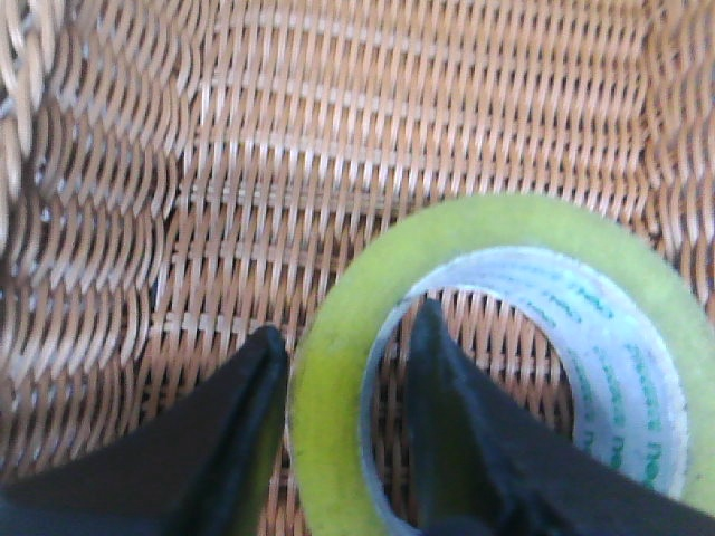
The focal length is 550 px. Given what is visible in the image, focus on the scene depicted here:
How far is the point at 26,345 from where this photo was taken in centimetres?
13.0

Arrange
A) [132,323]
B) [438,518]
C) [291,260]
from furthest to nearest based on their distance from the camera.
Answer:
[291,260], [132,323], [438,518]

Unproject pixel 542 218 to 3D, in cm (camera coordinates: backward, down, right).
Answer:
(-14.5, -0.7, 4.8)

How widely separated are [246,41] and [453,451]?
6.41 inches

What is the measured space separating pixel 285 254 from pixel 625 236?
10.3 cm

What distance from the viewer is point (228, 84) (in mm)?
195

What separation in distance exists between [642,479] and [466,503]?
0.266ft

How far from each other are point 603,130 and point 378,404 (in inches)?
5.35

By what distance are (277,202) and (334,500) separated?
0.100m

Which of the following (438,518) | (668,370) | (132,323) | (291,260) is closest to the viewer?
(438,518)

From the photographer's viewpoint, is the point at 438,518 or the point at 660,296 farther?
the point at 660,296

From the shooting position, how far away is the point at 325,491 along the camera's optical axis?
4.78 inches

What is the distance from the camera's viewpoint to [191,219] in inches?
7.14

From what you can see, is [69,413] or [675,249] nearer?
[69,413]

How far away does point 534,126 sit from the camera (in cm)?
20.8

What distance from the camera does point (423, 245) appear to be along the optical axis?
13.8 cm

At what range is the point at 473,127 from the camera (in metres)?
0.206

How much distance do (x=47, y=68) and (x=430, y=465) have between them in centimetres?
12.8

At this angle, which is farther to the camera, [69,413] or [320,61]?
[320,61]

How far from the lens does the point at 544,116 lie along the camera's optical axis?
21.1 cm

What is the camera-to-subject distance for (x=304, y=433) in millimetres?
124

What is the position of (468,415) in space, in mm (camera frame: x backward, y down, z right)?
(-91, 28, 18)

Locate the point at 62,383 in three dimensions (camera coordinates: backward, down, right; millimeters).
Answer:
(-141, 36, -76)
